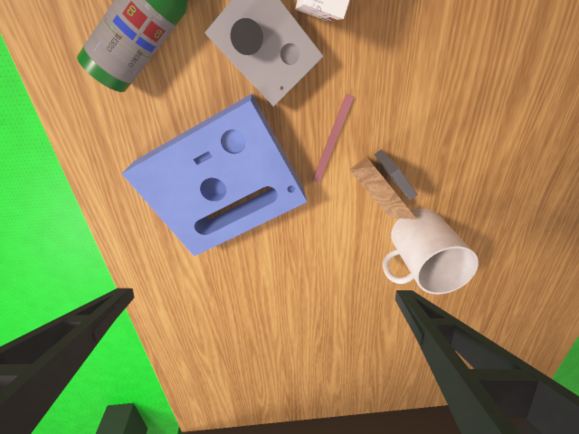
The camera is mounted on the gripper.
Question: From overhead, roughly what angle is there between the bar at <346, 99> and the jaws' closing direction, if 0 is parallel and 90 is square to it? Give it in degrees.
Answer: 72

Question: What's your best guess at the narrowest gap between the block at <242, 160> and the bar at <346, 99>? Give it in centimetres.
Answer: 1.8

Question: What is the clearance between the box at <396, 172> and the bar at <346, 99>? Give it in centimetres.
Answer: 6.4

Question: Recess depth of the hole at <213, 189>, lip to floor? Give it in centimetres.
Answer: 2.2

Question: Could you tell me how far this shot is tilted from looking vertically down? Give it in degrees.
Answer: 31

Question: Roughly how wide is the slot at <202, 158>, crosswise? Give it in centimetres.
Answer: 0.9

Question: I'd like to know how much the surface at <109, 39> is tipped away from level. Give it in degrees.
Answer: 13

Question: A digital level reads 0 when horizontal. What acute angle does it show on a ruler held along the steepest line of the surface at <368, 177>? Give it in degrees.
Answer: 53

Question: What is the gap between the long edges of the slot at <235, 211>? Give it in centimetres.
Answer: 2.8

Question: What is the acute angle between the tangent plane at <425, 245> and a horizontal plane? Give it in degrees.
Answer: 90

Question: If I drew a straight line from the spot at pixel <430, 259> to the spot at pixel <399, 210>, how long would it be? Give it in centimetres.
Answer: 12.0

